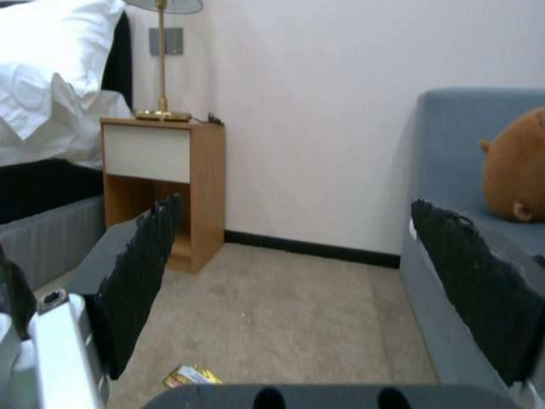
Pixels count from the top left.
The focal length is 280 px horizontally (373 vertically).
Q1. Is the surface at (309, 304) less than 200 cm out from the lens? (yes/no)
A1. yes

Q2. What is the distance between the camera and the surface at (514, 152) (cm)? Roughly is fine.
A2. 65

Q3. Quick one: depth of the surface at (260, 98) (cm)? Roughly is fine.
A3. 127

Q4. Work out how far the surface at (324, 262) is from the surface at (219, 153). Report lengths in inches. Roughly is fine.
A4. 24

